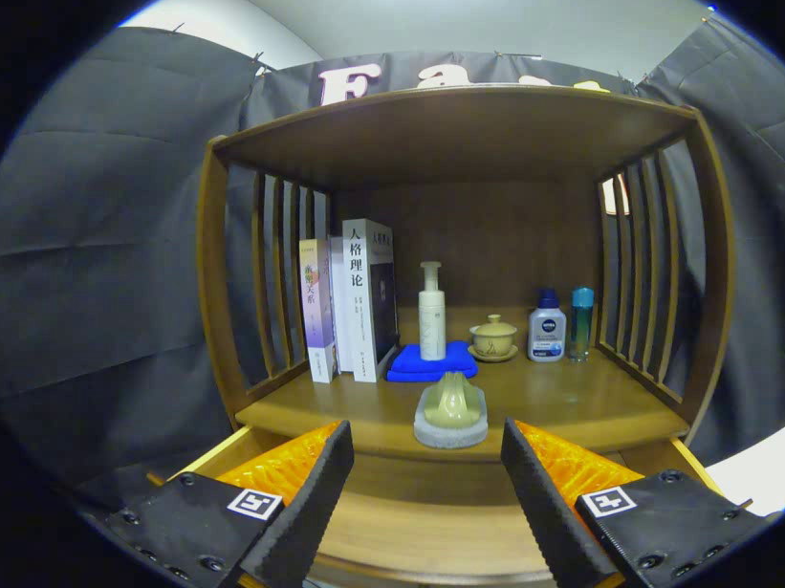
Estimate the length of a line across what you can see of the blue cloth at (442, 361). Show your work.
Real size ≈ 12.3 cm
Edge pixels: (391, 365), (473, 359)
Size in pixels = √((473 - 391)² + (365 - 359)²) = 82 px
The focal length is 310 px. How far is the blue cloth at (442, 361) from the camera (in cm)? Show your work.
Distance from the camera = focal length × real size / size in pixels = 310 × 12.3 / 82 = 46.5 cm
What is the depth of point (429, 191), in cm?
57.7
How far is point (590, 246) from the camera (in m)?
0.531
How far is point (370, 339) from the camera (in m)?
0.446
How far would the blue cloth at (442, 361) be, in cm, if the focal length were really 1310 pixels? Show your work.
Distance from the camera = focal length × real size / size in pixels = 1310 × 12.3 / 82 = 196.5 cm
